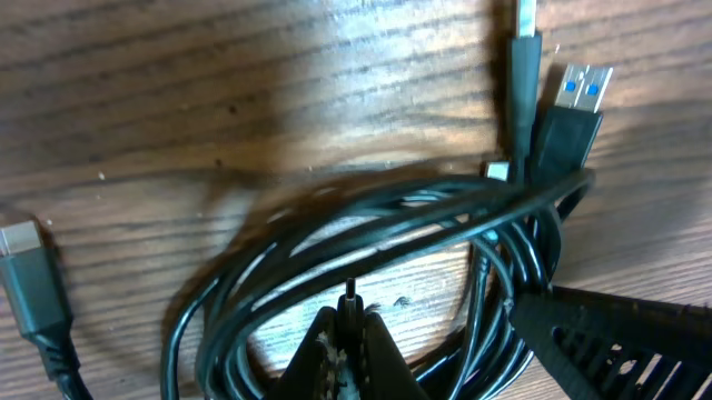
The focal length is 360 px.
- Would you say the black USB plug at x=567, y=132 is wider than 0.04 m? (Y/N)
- N
